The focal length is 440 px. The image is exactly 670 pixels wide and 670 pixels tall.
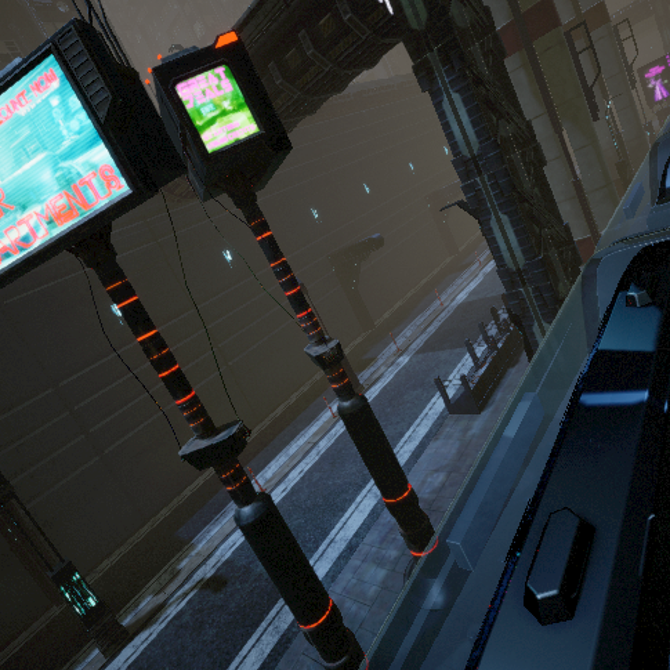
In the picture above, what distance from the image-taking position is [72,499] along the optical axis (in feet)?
48.1

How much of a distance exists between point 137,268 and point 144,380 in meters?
4.41

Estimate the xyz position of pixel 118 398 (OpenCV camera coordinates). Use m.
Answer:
(-7.95, 2.29, 16.04)

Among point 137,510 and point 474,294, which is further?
point 474,294

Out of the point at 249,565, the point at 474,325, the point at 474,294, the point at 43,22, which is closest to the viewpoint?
the point at 249,565

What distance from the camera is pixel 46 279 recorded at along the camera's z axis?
1495cm

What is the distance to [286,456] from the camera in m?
16.0

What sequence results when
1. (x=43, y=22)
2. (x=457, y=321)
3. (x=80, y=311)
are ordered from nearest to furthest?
1. (x=80, y=311)
2. (x=457, y=321)
3. (x=43, y=22)

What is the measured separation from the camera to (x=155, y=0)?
63845 mm

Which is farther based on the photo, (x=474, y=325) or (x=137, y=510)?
(x=474, y=325)

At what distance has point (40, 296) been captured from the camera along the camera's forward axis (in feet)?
48.4

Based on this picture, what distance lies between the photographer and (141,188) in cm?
412

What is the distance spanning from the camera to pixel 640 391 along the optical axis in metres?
2.67

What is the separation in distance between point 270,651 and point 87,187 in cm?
890

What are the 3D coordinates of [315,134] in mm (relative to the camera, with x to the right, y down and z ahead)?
(-1159, -11761, 25409)

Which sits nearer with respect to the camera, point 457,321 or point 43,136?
point 43,136

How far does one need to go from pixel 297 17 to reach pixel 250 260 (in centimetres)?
1186

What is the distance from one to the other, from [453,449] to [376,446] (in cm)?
506

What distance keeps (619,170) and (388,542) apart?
23.6 meters

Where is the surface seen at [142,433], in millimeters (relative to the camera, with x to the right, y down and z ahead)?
(-7195, 3632, 16471)

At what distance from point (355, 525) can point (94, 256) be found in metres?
8.75

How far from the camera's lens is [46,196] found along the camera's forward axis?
4305 mm

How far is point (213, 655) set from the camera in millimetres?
9307
